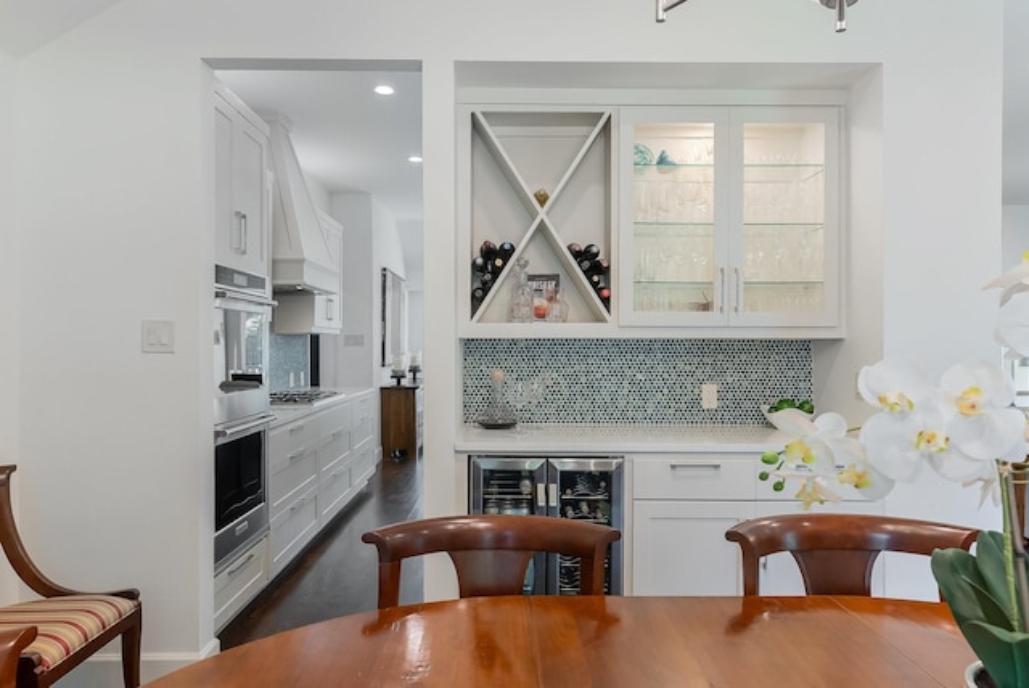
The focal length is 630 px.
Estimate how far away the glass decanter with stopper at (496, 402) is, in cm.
280.1
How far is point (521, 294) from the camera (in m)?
2.820
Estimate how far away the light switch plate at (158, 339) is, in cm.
231.4
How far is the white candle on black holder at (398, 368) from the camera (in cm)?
727.3
